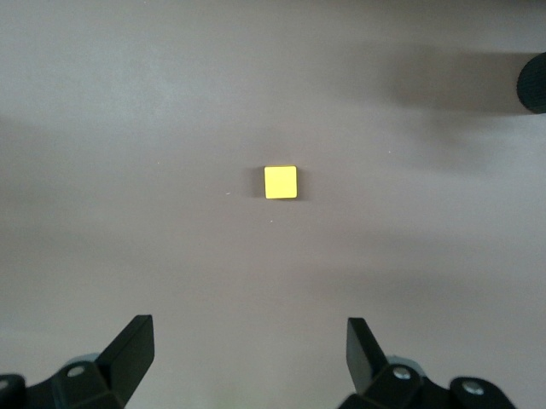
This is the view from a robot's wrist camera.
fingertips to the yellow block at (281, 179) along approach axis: 14.5 in.
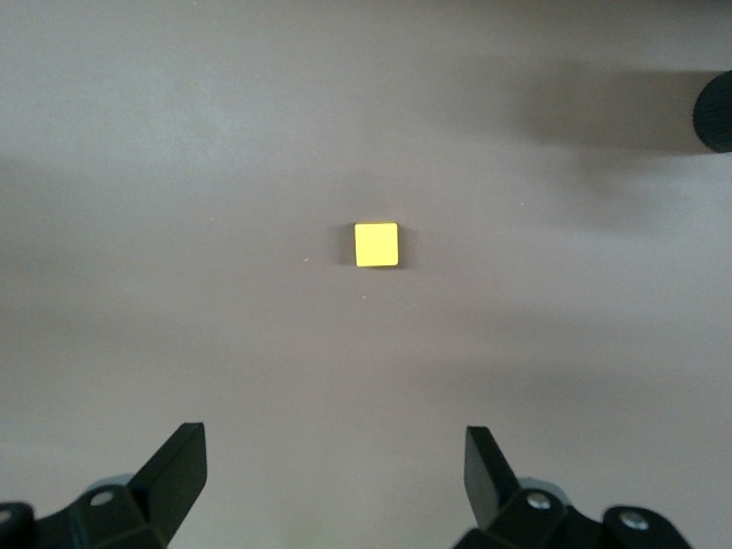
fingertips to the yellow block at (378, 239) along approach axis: 14.5 in.
